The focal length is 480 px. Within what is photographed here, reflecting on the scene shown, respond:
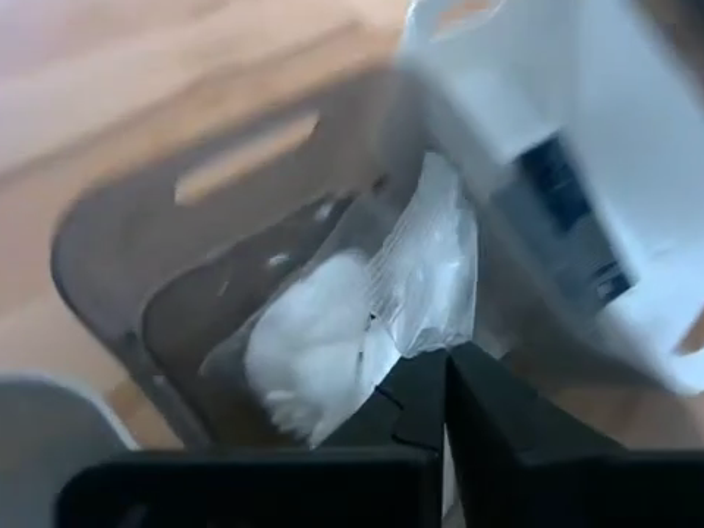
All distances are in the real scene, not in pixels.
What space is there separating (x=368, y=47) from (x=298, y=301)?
0.175 meters

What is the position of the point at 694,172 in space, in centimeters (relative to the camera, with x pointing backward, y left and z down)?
(-24.3, -18.8, -5.1)

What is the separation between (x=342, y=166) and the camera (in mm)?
219

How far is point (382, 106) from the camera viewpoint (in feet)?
0.609

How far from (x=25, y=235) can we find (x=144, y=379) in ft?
0.239

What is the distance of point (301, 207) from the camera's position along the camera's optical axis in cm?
23.0

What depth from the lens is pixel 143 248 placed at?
6.30 inches

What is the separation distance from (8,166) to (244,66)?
0.372 feet

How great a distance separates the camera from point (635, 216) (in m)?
0.282

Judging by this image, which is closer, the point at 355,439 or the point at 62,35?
the point at 355,439

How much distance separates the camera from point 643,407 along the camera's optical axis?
25.9 centimetres

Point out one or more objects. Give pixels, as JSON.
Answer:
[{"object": "packet", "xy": [365, 299]}]

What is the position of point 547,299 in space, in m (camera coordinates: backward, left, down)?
(-0.187, -0.080, 0.015)

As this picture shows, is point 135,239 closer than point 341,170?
Yes

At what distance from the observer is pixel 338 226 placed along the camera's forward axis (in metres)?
0.233

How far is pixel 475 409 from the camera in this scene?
7.3 cm

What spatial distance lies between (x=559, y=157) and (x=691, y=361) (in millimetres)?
129

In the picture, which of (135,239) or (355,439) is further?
(135,239)
